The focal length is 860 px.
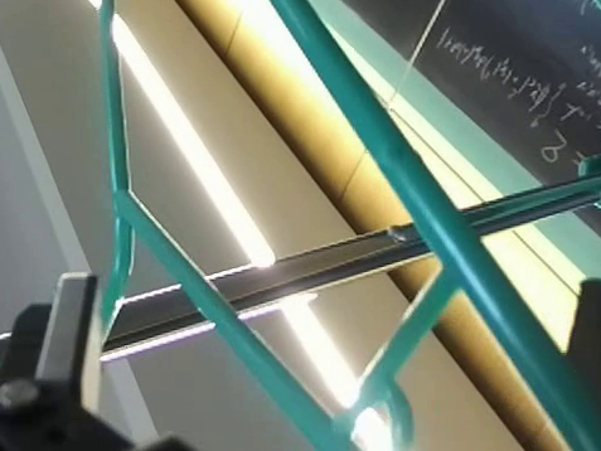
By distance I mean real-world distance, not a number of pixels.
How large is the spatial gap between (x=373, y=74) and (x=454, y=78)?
371 mm

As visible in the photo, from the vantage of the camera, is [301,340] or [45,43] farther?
[45,43]

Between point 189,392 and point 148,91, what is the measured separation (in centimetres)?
148.7

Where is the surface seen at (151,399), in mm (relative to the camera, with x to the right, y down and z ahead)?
(-362, 423, 2075)

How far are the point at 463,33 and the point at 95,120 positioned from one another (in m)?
1.27

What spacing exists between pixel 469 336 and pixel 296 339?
52.9 cm

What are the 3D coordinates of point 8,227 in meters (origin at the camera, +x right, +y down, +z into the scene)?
(-0.868, 0.007, 2.467)

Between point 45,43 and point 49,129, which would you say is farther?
point 45,43

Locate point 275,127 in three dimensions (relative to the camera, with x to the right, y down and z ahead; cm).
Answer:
(-10.8, -39.2, 347.3)

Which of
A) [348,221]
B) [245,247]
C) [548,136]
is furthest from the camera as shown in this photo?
[348,221]

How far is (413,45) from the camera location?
2.83 meters

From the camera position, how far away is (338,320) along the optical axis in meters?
2.56

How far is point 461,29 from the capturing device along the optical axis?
266.4cm

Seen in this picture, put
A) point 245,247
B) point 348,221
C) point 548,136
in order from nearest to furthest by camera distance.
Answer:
point 548,136, point 245,247, point 348,221

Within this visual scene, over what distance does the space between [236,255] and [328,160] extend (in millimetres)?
691

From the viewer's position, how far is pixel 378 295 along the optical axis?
108.19 inches

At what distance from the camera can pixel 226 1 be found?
149.88 inches

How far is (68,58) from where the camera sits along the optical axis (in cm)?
329.5

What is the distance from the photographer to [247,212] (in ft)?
9.51

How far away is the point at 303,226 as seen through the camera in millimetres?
2969

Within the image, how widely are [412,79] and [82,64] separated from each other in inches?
51.34

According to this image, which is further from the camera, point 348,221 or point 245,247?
point 348,221

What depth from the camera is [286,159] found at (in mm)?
3304
